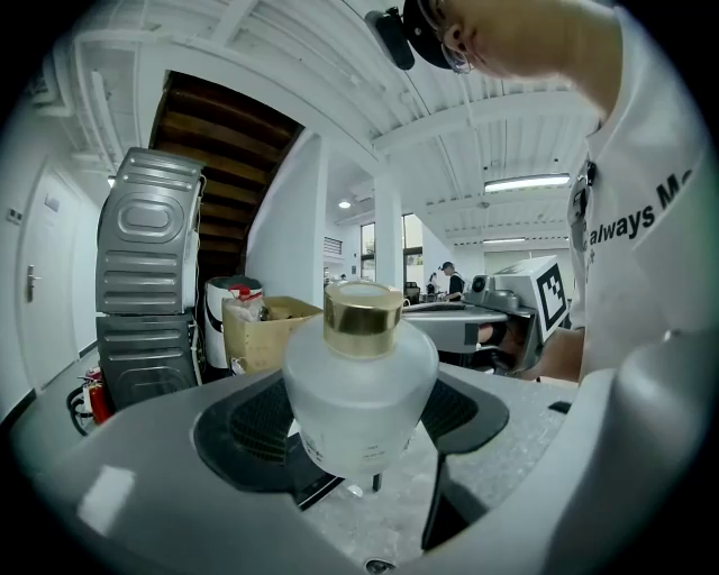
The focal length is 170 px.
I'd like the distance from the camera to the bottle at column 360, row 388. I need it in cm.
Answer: Relative to the camera, the bottle at column 360, row 388 sits at a depth of 6.7 cm.
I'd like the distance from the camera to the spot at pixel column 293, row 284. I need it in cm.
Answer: Relative to the camera, the spot at pixel column 293, row 284 sits at a depth of 137.9 cm.
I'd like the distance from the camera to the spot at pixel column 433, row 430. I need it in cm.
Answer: Relative to the camera, the spot at pixel column 433, row 430 sits at a depth of 8.6 cm.
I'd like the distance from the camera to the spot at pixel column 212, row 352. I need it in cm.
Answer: Relative to the camera, the spot at pixel column 212, row 352 sits at a depth of 119.1 cm.
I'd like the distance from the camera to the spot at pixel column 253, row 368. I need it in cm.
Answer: Relative to the camera, the spot at pixel column 253, row 368 sits at a depth of 66.4 cm.
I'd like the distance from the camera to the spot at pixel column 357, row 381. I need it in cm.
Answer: Relative to the camera, the spot at pixel column 357, row 381 sits at a depth of 6.8 cm.
